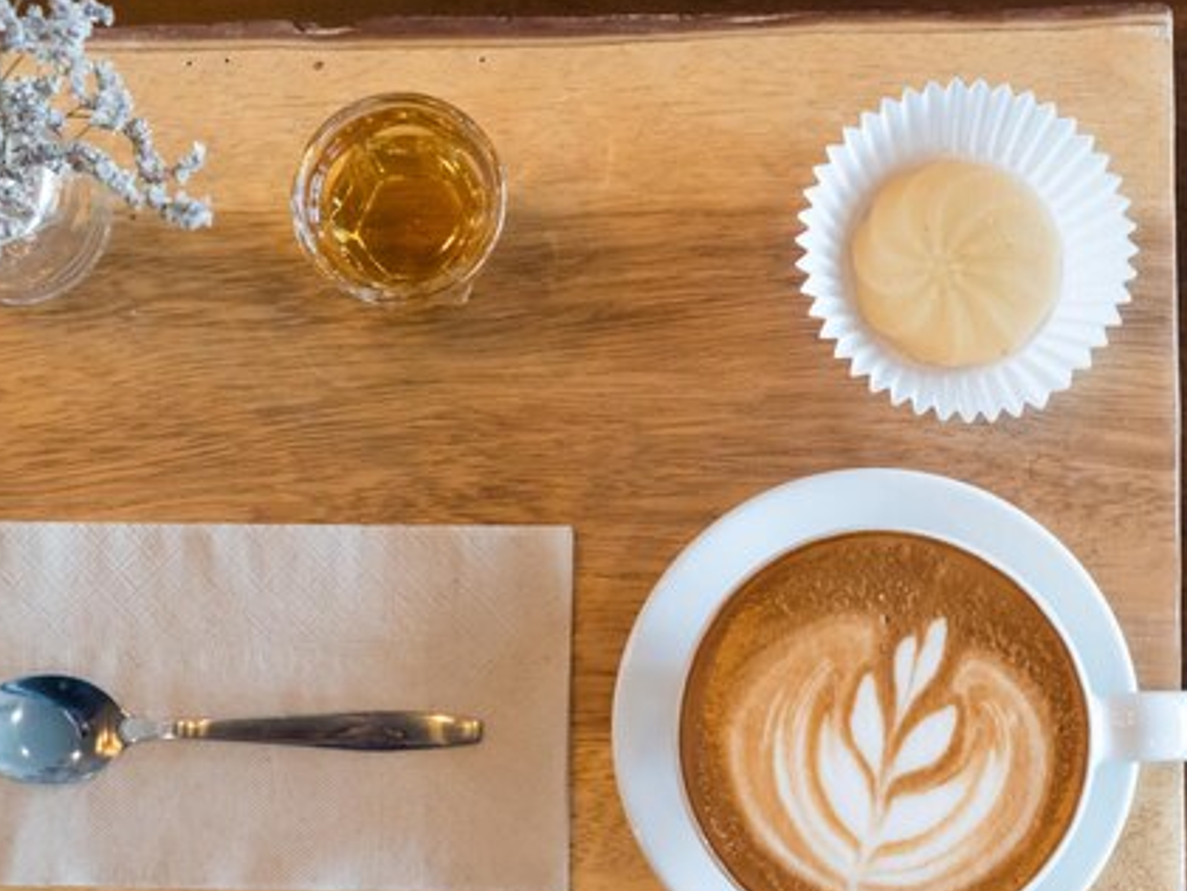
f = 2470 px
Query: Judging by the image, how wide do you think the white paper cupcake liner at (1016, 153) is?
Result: I'd estimate 8.7 centimeters.
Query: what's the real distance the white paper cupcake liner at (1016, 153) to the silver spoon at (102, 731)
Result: 28.3 centimeters
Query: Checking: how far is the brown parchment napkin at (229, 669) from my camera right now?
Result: Around 65.4 centimeters.
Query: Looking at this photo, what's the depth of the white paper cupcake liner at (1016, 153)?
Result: It's 64.6 centimeters away.
